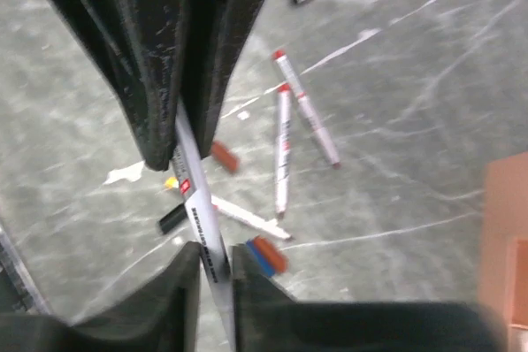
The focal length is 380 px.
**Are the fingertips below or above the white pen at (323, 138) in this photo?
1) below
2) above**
1

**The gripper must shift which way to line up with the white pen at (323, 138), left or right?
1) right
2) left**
1

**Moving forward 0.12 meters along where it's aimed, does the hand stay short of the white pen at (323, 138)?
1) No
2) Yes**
2

